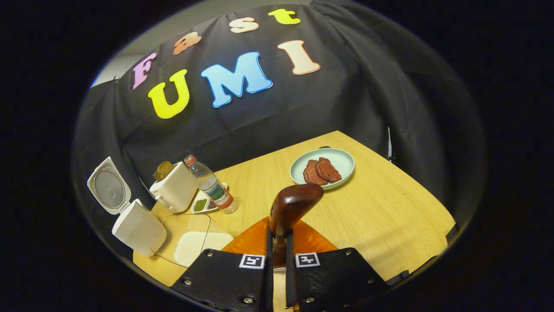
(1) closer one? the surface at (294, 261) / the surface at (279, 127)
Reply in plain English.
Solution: That would be the surface at (294, 261).
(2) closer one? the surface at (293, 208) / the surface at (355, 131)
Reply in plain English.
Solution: That would be the surface at (293, 208).
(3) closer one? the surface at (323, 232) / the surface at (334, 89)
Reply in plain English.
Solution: That would be the surface at (323, 232).
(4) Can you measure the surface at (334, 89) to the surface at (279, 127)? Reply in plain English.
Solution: Straight line: 15.3 in.
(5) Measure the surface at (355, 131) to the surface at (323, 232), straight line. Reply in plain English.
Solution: Just about 26.0 in.
